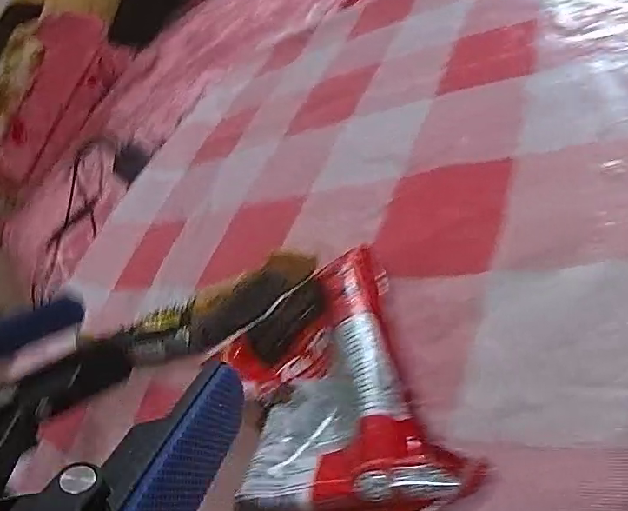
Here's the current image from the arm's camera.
Estimate how far from the lens the surface at x=149, y=244 is. Use m. -> 0.360
How far back from the lens is the surface at x=466, y=47, in m? -> 0.279
What's the range from the camera to the surface at x=308, y=355, in m? -> 0.167
the depth at the surface at x=308, y=183, in m? -> 0.281
Estimate the camera's range to the surface at x=117, y=233. Use m. -> 0.401
The surface at x=388, y=307 — depth, in m? -> 0.190
Work out how far the surface at x=466, y=47 is from the surface at x=149, y=244. Use m. -> 0.241
